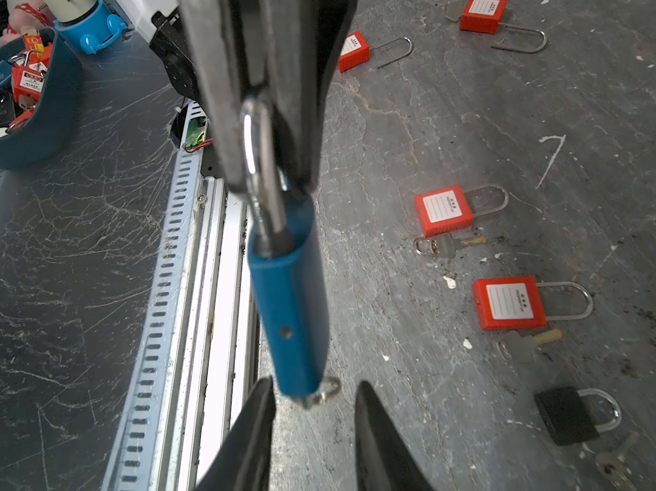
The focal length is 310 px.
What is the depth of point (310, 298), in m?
0.068
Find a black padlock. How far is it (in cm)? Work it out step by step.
Location: (563, 410)
Edges: (544, 421), (618, 403)
Apparent size = sqrt((618 - 544)**2 + (421 - 403)**2) = 76 px
True size ~ 5.4 cm
Distance = focal length * true size / apparent size = 310 * 5.4 / 76 = 22.0 cm
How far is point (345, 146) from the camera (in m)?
0.384
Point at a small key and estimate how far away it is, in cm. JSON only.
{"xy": [609, 459], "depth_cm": 22.1}
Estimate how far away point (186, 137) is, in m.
0.451
